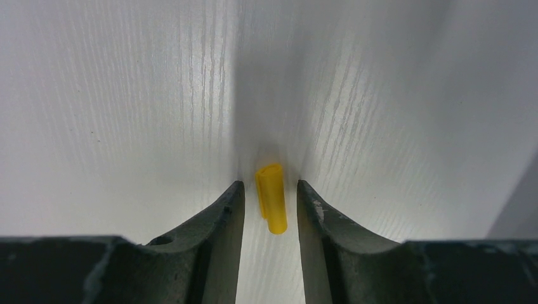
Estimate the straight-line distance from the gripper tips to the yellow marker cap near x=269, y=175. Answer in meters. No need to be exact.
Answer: 0.01
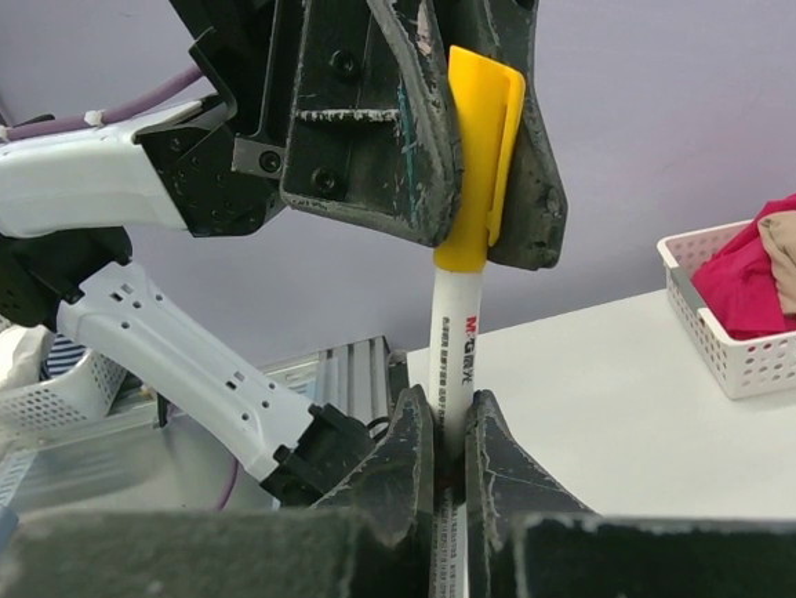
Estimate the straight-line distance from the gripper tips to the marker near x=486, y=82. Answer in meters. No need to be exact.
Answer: 0.08
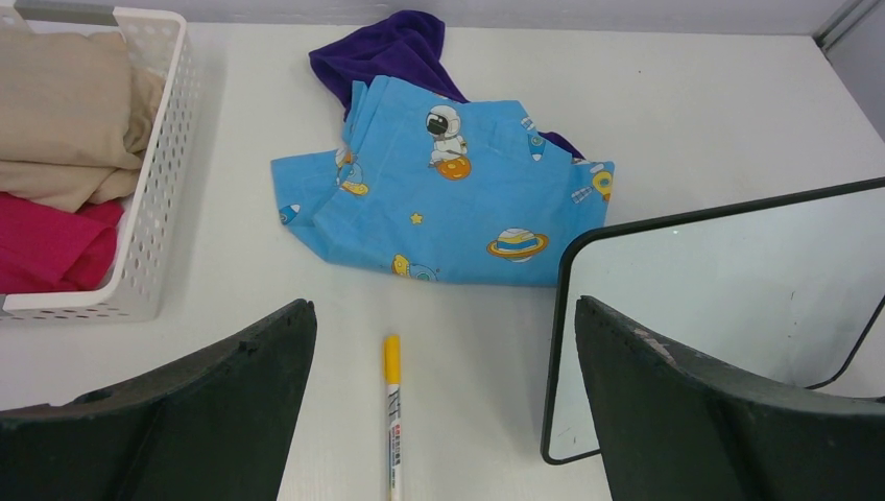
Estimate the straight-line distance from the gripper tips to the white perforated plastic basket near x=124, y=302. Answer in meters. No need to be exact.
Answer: 0.30
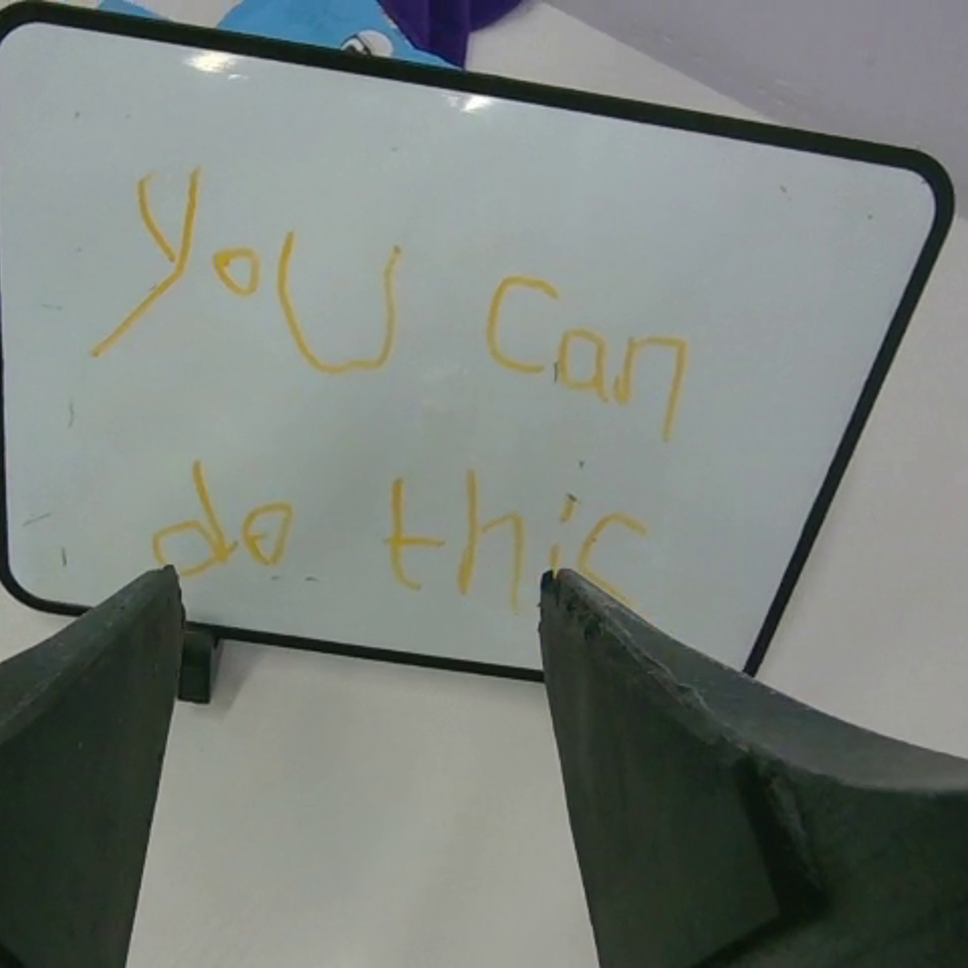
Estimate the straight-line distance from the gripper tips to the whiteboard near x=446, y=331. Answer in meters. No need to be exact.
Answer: 0.15
